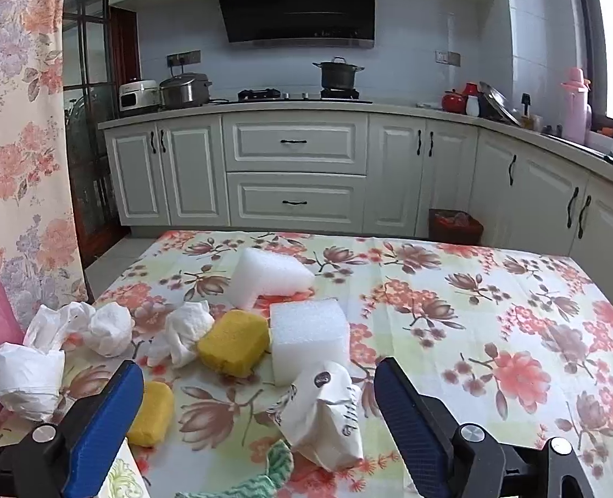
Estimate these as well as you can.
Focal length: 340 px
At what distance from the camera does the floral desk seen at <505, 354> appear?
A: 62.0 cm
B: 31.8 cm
B

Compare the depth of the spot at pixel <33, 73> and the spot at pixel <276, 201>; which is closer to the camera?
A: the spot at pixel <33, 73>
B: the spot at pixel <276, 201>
A

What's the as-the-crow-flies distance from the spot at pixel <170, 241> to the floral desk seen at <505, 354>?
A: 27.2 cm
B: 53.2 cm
B

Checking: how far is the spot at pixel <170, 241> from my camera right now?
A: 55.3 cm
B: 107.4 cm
A

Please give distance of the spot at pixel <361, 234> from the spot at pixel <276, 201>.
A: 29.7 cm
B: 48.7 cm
B

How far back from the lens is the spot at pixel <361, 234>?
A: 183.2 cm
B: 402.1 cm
A

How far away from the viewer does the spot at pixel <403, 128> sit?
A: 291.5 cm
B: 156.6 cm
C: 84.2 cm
B

